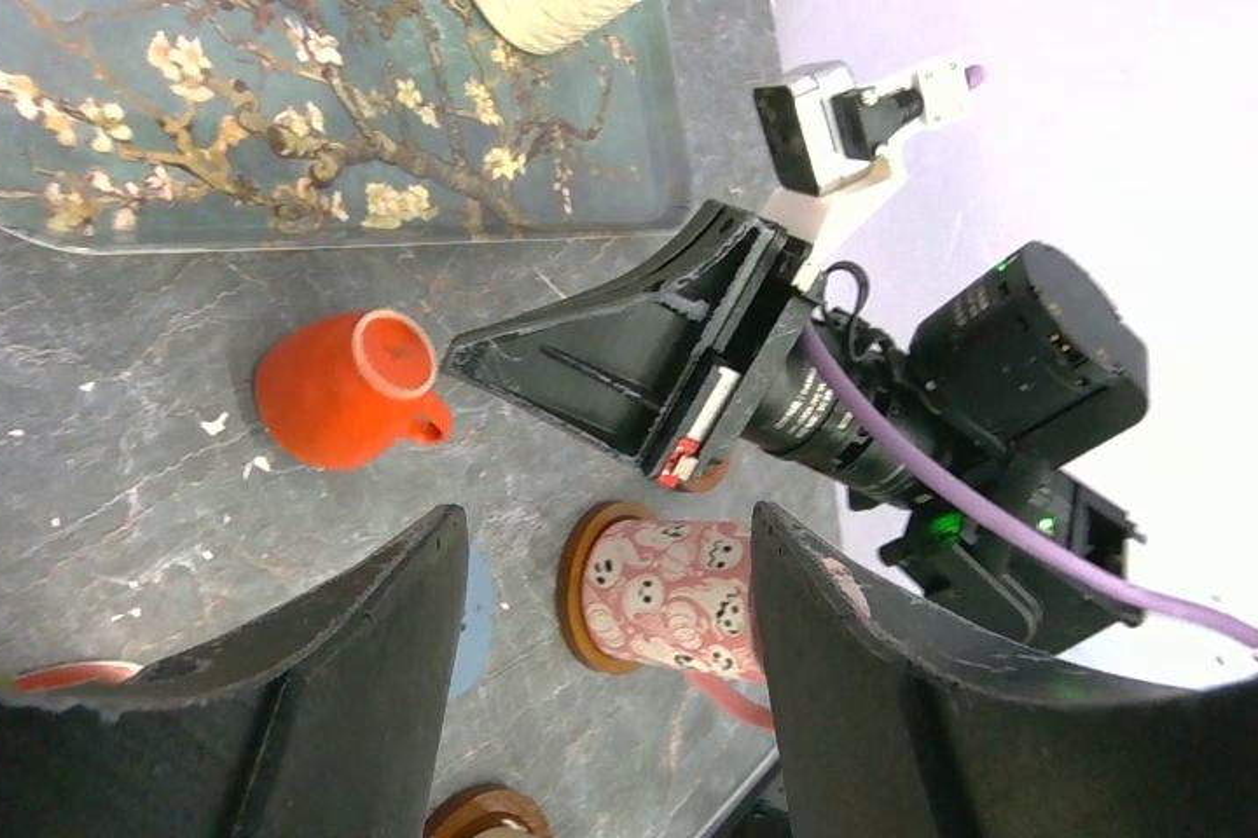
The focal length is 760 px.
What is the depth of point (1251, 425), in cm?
59.9
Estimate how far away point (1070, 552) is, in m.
0.294
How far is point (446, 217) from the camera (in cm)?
39.6
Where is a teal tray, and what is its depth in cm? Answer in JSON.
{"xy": [131, 126], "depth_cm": 28.0}
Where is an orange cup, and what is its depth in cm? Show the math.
Position in the image: (348, 374)
Edges: (327, 318), (371, 460)
Span in pixels = sqrt((371 - 327)^2 + (460 - 318)^2) = 149 px
Real span ≈ 5.9 cm
Depth = focal length * real span / span in pixels = 760 * 5.9 / 149 = 30.1 cm
